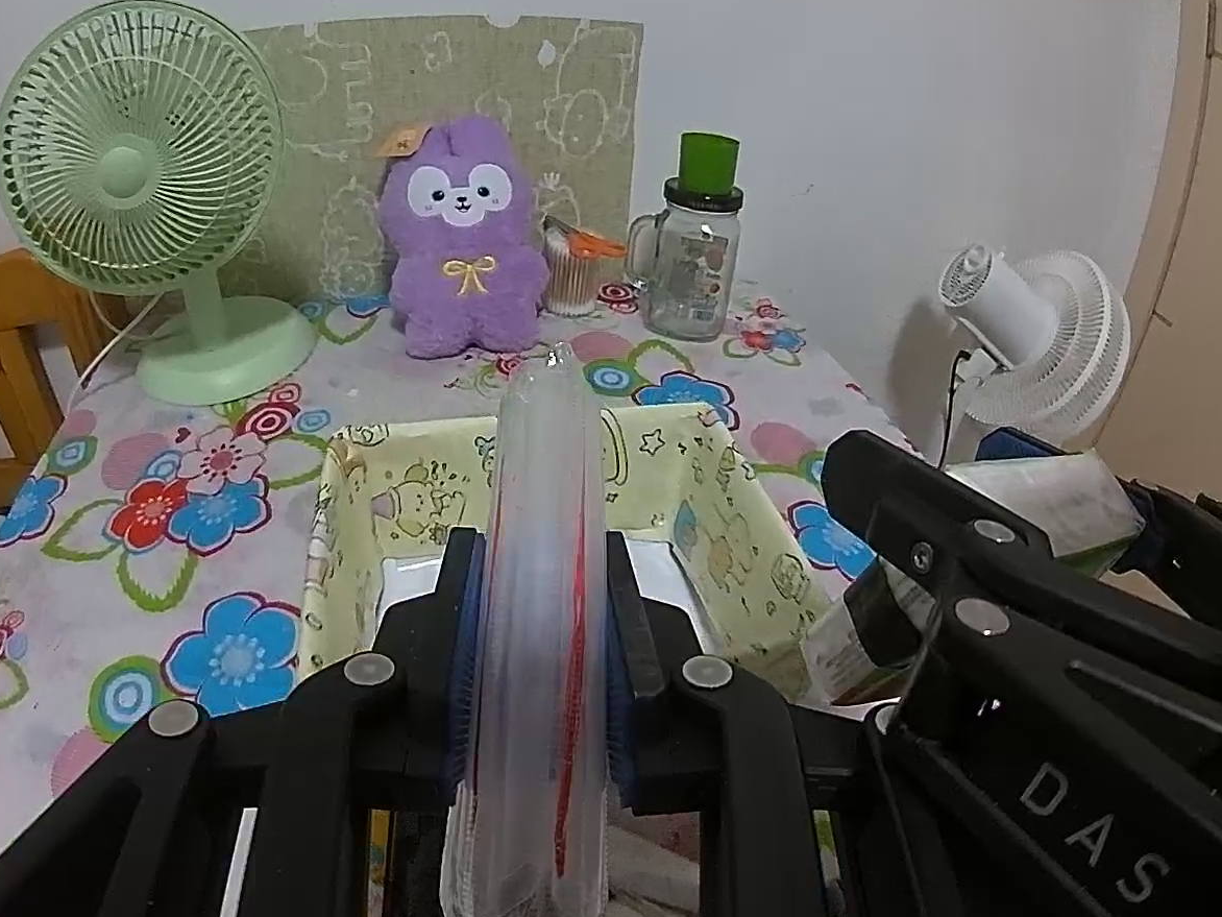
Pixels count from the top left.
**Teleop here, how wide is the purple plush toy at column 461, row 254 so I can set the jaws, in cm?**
13.0

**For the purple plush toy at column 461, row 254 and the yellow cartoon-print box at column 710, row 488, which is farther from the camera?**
purple plush toy

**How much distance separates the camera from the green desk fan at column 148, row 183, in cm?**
34.6

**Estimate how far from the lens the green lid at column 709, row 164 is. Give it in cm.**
50.9

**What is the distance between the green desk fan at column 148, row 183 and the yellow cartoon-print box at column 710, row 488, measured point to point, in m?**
0.382

